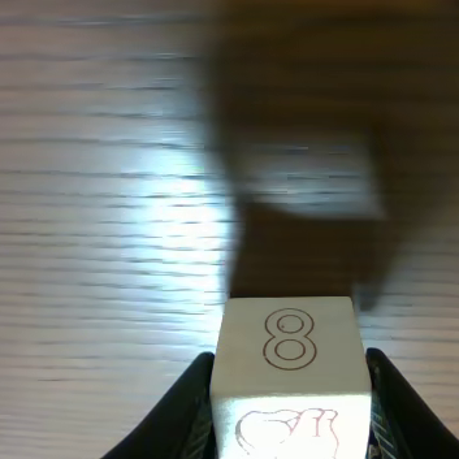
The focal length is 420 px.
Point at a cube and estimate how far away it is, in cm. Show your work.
Pixel: (291, 381)
Edge pixels: (211, 382), (369, 382)
Apparent size = 369 - 211 = 158 px
Actual size: about 2.9 cm
Distance from the camera = focal length * actual size / apparent size = 420 * 2.9 / 158 = 7.7 cm
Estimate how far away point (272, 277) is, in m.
0.10
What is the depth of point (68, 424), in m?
0.13
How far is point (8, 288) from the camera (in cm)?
10.6
